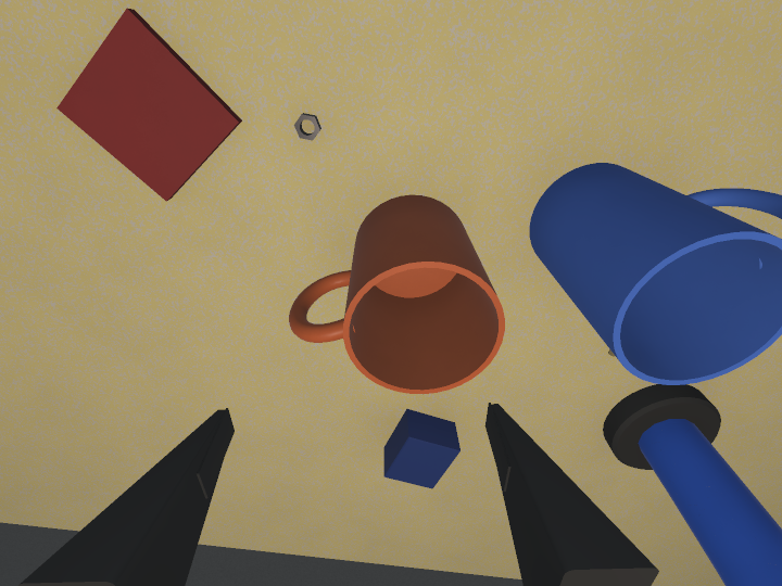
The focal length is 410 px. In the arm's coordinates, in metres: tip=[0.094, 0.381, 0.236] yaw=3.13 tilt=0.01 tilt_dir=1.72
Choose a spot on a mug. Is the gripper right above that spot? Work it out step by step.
Mug: pixel (411, 307)
Where the gripper would land: (370, 240)
Error right in the image ≈ 0.027 m
Error up in the image ≈ -0.045 m
Image right, in the arm's axes = (cos(yaw), sin(yaw)) = (cos(3.13), sin(3.13)) = (-1.000, 0.012)
Image up, in the arm's axes = (-sin(yaw), cos(yaw)) = (-0.012, -1.000)
Move = error right · image right + error up · image up = 0.027 · (-1.000, 0.012) + (-0.045) · (-0.012, -1.000) = (-0.026, 0.045) m
Goal = tip + move = (0.094, 0.381) + (-0.026, 0.045) = (0.068, 0.426) m
Length of the move = √((-0.026)² + 0.045²) = 0.052 m
Lined up (within 0.02 m)? 0.052 ≥ 0.02, so no
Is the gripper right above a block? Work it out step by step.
Block: pixel (420, 449)
Where the gripper would land: (370, 240)
Error right in the image ≈ 0.036 m
Error up in the image ≈ -0.173 m
Image right, in the arm's axes = (cos(yaw), sin(yaw)) = (cos(3.13), sin(3.13)) = (-1.000, 0.012)
Image up, in the arm's axes = (-sin(yaw), cos(yaw)) = (-0.012, -1.000)
Move = error right · image right + error up · image up = 0.036 · (-1.000, 0.012) + (-0.173) · (-0.012, -1.000) = (-0.034, 0.173) m
Goal = tip + move = (0.094, 0.381) + (-0.034, 0.173) = (0.060, 0.554) m
Length of the move = √((-0.034)² + 0.173²) = 0.176 m
Lined up (within 0.02 m)? 0.176 ≥ 0.02, so no
